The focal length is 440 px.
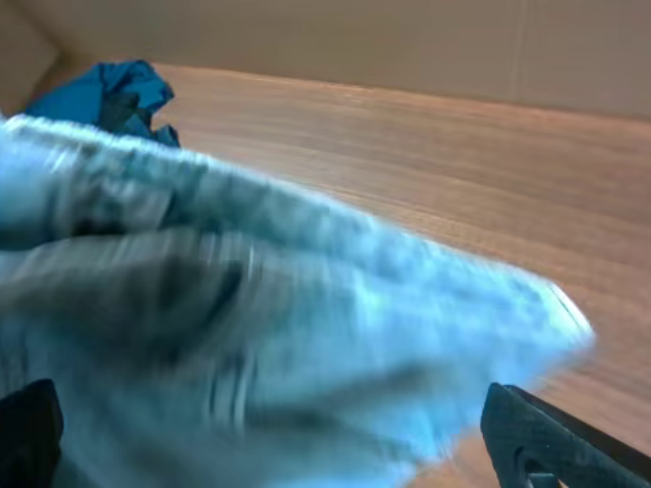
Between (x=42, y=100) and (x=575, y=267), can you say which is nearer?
(x=575, y=267)

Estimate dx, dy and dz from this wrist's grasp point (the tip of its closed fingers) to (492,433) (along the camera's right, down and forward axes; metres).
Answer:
(0.045, 0.006, 0.002)

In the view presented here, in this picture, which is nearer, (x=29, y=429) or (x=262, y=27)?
(x=29, y=429)

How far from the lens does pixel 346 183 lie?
1.545 feet

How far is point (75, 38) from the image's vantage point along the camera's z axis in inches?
28.17

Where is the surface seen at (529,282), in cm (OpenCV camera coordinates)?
(16.5, 3.1, 37.6)

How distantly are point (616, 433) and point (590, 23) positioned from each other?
11.56 inches

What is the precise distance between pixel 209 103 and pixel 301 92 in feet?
0.45

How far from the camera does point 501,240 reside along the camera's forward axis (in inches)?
15.65

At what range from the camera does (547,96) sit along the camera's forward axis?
1.395 feet

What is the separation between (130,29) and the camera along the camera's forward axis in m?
0.62

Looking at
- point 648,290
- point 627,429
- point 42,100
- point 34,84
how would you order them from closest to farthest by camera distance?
point 627,429 < point 648,290 < point 42,100 < point 34,84

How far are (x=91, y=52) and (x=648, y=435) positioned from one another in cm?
89.2

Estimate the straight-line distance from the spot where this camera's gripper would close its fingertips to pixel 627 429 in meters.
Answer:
0.32

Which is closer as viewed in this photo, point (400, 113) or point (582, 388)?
point (582, 388)

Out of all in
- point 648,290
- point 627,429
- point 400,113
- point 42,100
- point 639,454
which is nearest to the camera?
point 639,454

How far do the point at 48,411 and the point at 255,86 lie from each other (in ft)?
1.82

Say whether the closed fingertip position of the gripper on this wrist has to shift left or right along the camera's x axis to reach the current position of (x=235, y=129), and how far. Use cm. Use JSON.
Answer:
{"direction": "left", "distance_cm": 10.7}

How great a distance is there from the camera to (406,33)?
1.386 feet

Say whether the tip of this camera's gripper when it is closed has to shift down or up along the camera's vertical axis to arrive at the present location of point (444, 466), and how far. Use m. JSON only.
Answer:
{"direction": "down", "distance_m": 0.132}

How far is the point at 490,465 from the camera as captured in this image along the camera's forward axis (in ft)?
1.08

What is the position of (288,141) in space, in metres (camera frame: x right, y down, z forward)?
(-0.045, -0.122, 0.521)

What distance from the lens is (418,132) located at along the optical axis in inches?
18.56

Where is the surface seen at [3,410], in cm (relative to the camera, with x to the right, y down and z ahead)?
(-5.5, 2.9, 7.0)

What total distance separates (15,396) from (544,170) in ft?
1.42

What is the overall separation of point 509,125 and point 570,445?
0.42m

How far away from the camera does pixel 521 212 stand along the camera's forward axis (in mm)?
403
